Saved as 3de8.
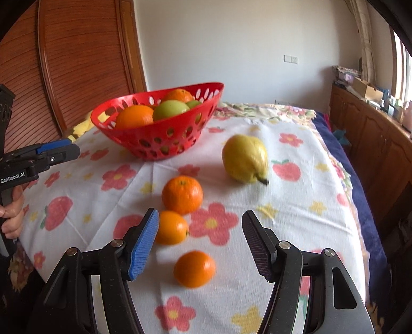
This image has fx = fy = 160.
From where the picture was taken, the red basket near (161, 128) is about one hundred ninety-two millimetres away.
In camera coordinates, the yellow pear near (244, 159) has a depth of one hundred eighty-six millimetres.
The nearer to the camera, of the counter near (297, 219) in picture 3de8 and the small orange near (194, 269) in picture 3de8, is the small orange.
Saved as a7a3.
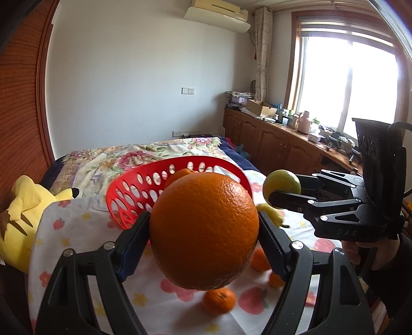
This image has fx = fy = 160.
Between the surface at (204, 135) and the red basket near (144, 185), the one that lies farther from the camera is the surface at (204, 135).
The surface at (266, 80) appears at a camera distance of one thousand seven hundred forty millimetres.
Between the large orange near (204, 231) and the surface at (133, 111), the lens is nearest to the large orange near (204, 231).
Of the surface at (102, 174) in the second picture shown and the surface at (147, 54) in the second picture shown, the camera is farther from the surface at (147, 54) in the second picture shown.
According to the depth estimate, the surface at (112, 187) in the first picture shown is two hundred twenty-eight millimetres from the camera.
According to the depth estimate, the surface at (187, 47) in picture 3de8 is one thousand six hundred thirty-eight millimetres from the camera.
